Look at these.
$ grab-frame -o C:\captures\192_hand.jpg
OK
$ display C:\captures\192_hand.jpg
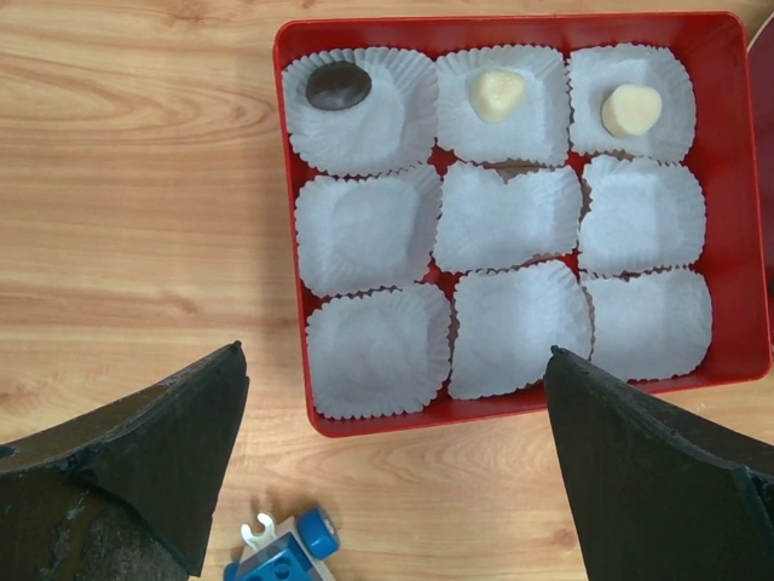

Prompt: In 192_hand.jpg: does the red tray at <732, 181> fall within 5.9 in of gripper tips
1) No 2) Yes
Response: 1

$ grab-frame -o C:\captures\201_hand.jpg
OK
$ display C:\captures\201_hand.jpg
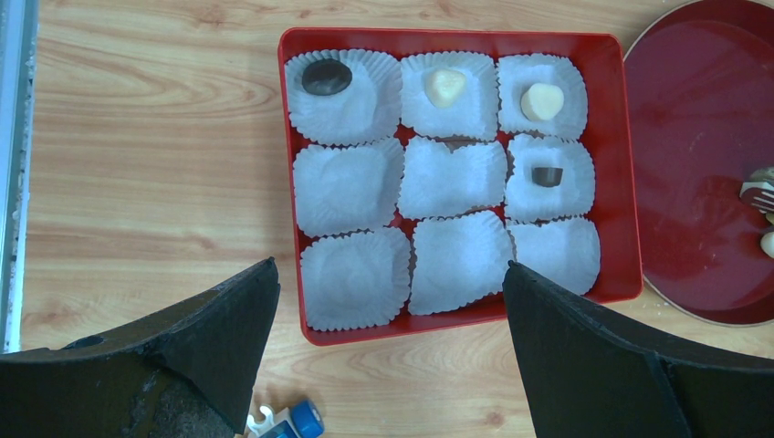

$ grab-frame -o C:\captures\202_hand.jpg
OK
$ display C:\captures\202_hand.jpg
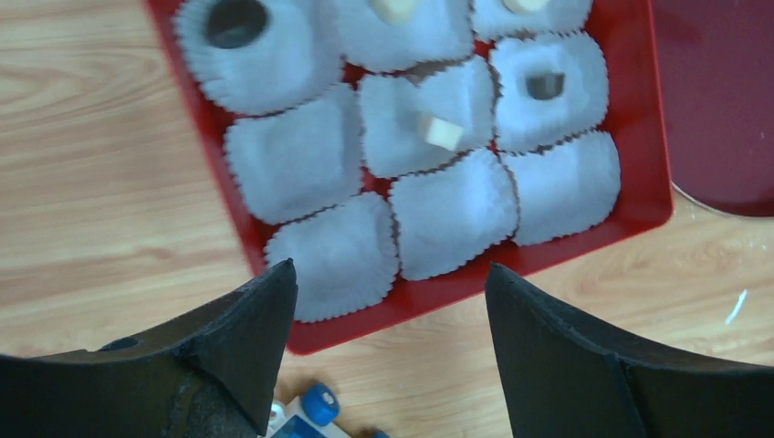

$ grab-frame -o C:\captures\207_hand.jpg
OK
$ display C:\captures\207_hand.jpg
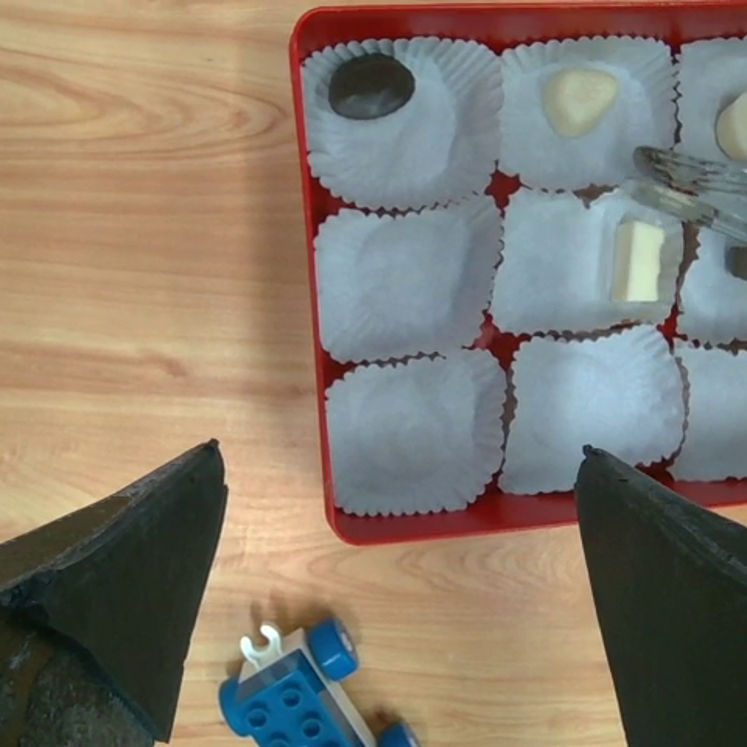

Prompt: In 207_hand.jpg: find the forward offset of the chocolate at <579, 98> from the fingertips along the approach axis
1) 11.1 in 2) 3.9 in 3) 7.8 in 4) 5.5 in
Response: 3

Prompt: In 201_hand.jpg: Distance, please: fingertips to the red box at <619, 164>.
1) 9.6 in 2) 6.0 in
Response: 1

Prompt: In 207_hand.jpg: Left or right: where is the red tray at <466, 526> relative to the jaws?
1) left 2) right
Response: 2

